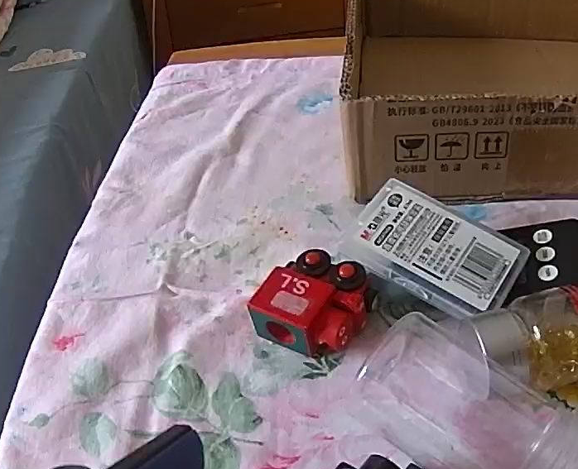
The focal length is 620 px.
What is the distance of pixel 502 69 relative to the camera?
497mm

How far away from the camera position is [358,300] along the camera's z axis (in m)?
0.30

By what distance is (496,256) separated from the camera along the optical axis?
1.001ft

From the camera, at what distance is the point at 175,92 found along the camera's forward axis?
0.54m

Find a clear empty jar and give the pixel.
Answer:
(479, 416)

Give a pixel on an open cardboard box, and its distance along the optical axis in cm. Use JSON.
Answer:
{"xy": [527, 127], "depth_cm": 34.2}

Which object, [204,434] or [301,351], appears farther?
[301,351]

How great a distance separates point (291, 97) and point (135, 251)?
203mm

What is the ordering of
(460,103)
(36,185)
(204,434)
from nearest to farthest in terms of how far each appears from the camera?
(204,434) < (460,103) < (36,185)

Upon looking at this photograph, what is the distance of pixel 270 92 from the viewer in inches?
20.55

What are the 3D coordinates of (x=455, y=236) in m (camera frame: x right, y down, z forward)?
(0.086, 0.001, 0.313)

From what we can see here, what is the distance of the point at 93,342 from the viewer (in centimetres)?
33.5

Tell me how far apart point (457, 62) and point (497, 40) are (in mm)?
67

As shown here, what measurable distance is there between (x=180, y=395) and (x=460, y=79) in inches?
13.35

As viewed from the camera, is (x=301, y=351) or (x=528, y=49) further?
(x=528, y=49)

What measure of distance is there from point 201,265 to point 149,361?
7.2 centimetres

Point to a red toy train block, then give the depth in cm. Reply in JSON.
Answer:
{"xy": [310, 310], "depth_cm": 29.5}

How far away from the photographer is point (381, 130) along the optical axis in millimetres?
353

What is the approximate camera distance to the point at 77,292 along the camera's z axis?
14.50 inches

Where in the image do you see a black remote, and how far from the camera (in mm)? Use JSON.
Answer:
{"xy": [546, 246], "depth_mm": 317}

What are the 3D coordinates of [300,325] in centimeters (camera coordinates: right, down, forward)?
(0.5, 4.3, 29.0)

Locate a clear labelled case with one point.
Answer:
[441, 244]
